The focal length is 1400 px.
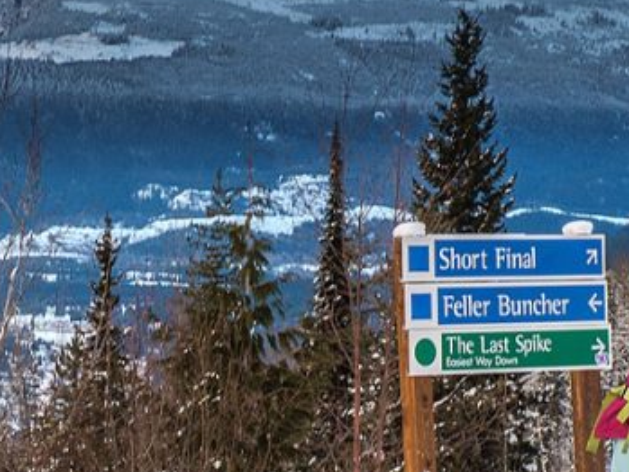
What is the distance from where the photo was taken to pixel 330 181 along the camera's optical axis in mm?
26803

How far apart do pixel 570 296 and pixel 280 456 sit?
49.9 ft

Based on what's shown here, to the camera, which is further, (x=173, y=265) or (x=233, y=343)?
(x=233, y=343)

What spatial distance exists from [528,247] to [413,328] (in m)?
0.81

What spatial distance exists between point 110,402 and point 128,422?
1.10m

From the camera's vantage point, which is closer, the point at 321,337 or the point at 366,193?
the point at 366,193

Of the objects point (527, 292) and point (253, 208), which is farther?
point (253, 208)

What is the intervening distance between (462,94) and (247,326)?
629 inches

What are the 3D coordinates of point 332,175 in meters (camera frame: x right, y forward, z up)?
(0.34, 26.97, 1.15)

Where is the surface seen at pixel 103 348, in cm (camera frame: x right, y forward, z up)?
(-307, 2022, -163)

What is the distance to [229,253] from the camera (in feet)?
75.6

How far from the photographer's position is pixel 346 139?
11.1 metres

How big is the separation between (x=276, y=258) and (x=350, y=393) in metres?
2.67

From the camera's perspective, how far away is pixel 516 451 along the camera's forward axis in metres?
31.1

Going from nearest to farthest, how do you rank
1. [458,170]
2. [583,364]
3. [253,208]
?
[583,364] < [253,208] < [458,170]

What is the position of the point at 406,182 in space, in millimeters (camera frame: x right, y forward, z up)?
(729, 11284, 420)

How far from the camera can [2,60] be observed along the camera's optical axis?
7.09 metres

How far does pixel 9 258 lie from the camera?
6491 mm

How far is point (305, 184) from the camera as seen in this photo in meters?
18.1

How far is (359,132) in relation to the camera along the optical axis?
38.0 ft

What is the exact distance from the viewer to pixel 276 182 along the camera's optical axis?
59.4 ft

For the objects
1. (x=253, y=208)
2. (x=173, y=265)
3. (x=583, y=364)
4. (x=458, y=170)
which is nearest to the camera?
(x=583, y=364)

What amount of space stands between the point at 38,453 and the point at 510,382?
46.7 feet
